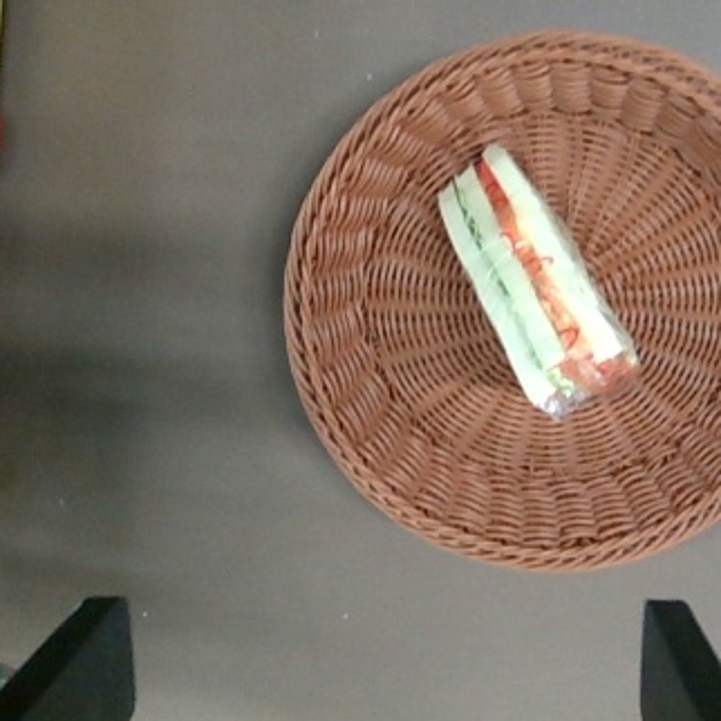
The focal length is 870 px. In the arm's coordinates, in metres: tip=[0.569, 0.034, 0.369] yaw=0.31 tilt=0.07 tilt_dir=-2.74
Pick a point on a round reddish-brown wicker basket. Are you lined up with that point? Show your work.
Round reddish-brown wicker basket: at (343, 345)
Going straight down, the gripper lands at: (475, 319)
Gap right in the image: about -0.076 m
Gap up in the image: about -0.014 m
Image right, in the arm's axes = (cos(yaw), sin(yaw)) = (cos(0.31), sin(0.31)) = (0.952, 0.305)
Image up, in the arm's axes = (-sin(yaw), cos(yaw)) = (-0.305, 0.952)
Move = gap right * image right + gap up * image up = -0.076 * (0.952, 0.305) + (-0.014) * (-0.305, 0.952) = (-0.068, -0.037) m
Target = tip + move = (0.569, 0.034) + (-0.068, -0.037) = (0.501, -0.003) m
Length of the move = sqrt((-0.068)^2 + (-0.037)^2) = 0.077 m
Lined up (within 0.02 m)? 0.077 >= 0.02, so no
